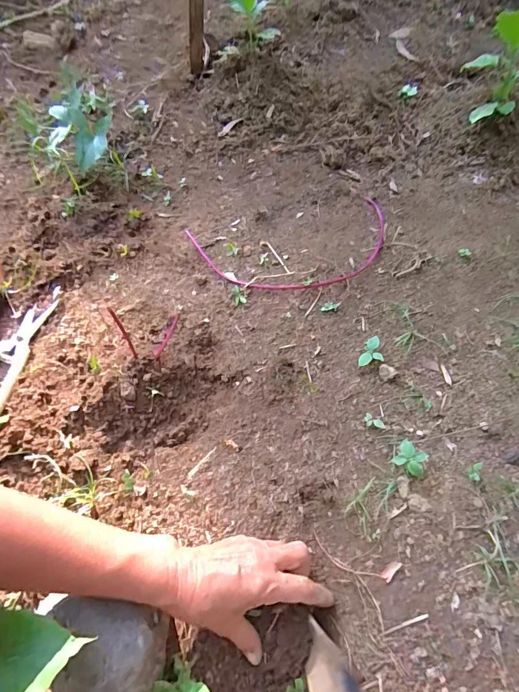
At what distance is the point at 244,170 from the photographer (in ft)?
2.148

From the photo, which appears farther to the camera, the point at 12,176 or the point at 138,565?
the point at 12,176

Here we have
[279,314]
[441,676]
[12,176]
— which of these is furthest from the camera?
[12,176]

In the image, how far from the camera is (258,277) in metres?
0.552

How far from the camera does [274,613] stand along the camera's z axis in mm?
368

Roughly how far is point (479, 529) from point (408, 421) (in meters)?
0.122

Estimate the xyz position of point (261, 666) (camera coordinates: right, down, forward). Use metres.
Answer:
(0.002, 0.286, 0.356)

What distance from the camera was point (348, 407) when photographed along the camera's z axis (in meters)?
0.467

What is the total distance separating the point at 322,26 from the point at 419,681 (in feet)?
3.435

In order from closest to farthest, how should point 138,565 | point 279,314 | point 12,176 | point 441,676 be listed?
point 138,565 < point 441,676 < point 279,314 < point 12,176

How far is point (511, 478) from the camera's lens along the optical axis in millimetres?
414

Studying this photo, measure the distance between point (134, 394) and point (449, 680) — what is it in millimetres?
407

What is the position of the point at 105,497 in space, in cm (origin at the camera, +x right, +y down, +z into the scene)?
(-16.6, 16.4, 43.3)

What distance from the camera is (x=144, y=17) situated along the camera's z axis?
3.091 ft

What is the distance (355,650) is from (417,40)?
0.989 m

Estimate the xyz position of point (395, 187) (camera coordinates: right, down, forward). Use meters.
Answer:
(0.217, -0.254, 0.640)

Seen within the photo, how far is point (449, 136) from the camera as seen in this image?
65.7 centimetres

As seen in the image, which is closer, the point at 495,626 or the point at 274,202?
the point at 495,626

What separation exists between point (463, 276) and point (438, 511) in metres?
0.308

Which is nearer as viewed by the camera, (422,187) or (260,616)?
(260,616)

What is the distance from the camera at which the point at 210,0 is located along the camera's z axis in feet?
2.756

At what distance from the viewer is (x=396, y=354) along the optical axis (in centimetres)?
49.5

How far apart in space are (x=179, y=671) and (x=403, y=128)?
31.83 inches
